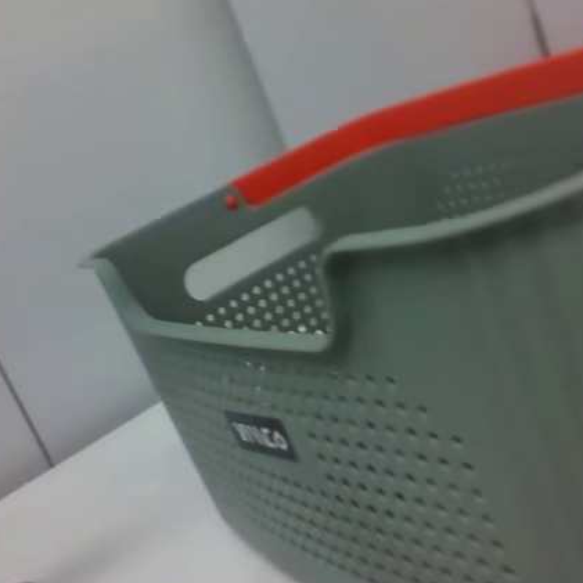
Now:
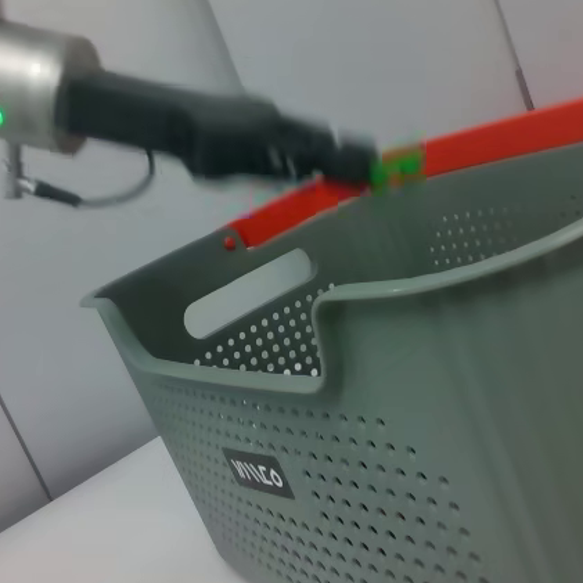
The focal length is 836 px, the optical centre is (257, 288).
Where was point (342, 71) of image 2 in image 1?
[347, 22]
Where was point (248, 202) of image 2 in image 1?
[250, 161]
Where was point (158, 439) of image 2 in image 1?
[159, 404]
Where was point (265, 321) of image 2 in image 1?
[268, 282]
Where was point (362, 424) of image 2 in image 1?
[370, 383]
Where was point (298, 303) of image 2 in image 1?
[302, 264]
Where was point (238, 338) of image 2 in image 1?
[241, 299]
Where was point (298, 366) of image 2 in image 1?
[302, 327]
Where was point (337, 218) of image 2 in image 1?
[342, 175]
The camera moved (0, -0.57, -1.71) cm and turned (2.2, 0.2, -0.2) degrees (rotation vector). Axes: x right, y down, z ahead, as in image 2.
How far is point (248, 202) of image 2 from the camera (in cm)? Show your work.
Match in image 1: (250, 161)
Lens distortion: small
Corrected for the turn = (250, 161) rotated by (-2.2, -0.2, 0.2) degrees = (248, 194)
Disparity in y = 194 - 202 = -8 px, too small to triangulate
Depth by eye ≈ 93.0 cm
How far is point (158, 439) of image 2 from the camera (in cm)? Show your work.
Match in image 1: (159, 404)
Lens distortion: small
Corrected for the turn = (159, 404) rotated by (-2.2, -0.2, 0.2) degrees = (155, 437)
Disparity in x = 155 - 158 = -3 px, too small to triangulate
Depth by eye ≈ 84.6 cm
